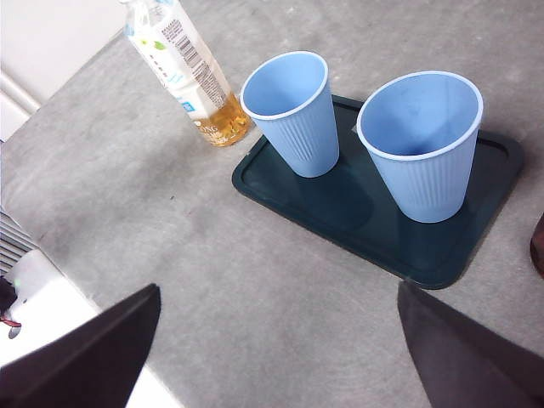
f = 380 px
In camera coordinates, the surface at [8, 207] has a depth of twenty-four inches.
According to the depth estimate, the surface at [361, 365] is twelve inches from the camera.
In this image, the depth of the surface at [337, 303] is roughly thirteen inches.
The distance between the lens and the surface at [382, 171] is eleven inches.
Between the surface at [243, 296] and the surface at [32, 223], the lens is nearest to the surface at [243, 296].
